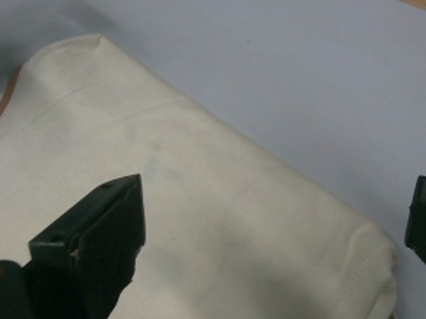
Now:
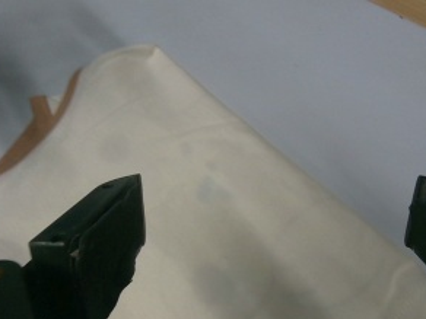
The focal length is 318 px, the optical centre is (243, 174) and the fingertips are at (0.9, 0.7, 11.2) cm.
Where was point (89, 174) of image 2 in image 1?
[30, 168]
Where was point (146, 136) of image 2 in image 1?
[90, 124]
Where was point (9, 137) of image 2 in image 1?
out of view
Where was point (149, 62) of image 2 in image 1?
[94, 51]
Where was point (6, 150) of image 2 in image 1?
out of view
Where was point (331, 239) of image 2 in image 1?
[285, 207]
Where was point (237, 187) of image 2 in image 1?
[183, 164]
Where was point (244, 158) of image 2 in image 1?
[190, 134]
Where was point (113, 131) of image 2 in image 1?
[55, 123]
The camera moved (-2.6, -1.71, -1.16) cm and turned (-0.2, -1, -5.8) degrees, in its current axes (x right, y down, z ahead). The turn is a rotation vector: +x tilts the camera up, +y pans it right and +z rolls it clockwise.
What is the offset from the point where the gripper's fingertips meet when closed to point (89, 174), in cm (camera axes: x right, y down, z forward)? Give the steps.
Match in image 1: (30, 168)
Lens distortion: small
With the camera's turn undone = (30, 168) rotated by (0.2, 1, 5.8) degrees = (40, 146)
Parallax in x = 40 - 89 = -49 px
Pixels from centre = 40 - 243 = -203 px
Depth = (focal length * move right - pixels from centre * move ahead) / parallax = (318 * (-2.6) - (-203) * (-1.16)) / (-49) = (-826.8 - 235.48) / (-49) = -1062.28 / (-49) = 21.7 cm
Right of the camera = (x - centre x) * depth / focal length = (89 - 243) * 21.7 / 318 = -10.5 cm
Down from the camera = (y - centre y) * depth / focal length = (174 - 174) * 21.7 / 318 = 0.0 cm
Offset = (right, down, depth) - fingertips = (-10.5, 0.0, 21.7) - (0.9, 0.7, 11.2) = (-11.4, -0.7, 10.5) cm
Between the fingers? no
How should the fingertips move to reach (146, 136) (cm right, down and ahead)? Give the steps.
Match in image 1: (90, 124)
Lens distortion: small
With the camera's turn undone = (90, 124) rotated by (0.2, 1, 5.8) degrees = (103, 108)
Parallax in x = 103 - 146 = -43 px
Pixels from centre = 103 - 243 = -140 px
Depth = (focal length * move right - pixels from centre * move ahead) / parallax = (318 * (-2.6) - (-140) * (-1.16)) / (-43) = (-826.8 - 162.4) / (-43) = -989.2 / (-43) = 23.0 cm
Right of the camera = (x - centre x) * depth / focal length = (146 - 243) * 23.0 / 318 = -7.0 cm
Down from the camera = (y - centre y) * depth / focal length = (136 - 174) * 23.0 / 318 = -2.7 cm
Offset = (right, down, depth) - fingertips = (-7.0, -2.7, 23.0) - (0.9, 0.7, 11.2) = (-7.9, -3.4, 11.8) cm
Between the fingers? no
